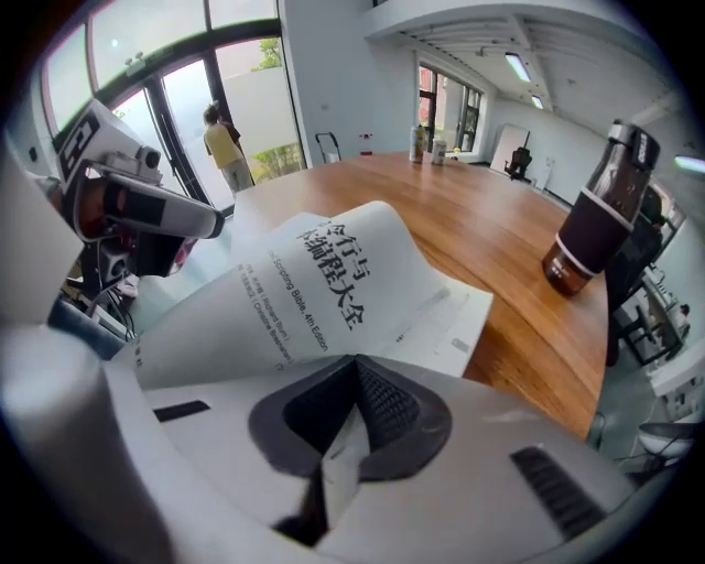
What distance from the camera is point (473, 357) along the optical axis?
5.22 inches

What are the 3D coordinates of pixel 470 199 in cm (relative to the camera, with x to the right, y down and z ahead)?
(29.2, -19.3, 35.0)

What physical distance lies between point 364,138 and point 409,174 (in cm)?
269.2

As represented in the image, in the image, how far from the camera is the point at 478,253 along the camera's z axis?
224 millimetres

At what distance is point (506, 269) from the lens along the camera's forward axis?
19.9 cm

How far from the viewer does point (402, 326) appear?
131 millimetres

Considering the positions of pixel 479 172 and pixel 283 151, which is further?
pixel 283 151

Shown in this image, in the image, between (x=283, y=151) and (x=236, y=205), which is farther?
(x=283, y=151)

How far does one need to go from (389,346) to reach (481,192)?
0.530m

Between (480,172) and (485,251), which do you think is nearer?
(485,251)

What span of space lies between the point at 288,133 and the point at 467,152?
540.8 cm

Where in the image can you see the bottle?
[595,215]

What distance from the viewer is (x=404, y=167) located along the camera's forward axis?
54.3 cm

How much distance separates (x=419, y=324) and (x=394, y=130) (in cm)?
365.7

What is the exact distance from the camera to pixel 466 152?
3969mm

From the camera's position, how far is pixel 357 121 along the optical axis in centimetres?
207.6

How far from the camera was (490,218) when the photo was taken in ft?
0.952

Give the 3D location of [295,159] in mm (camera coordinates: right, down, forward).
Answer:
(-980, -1926, 2318)
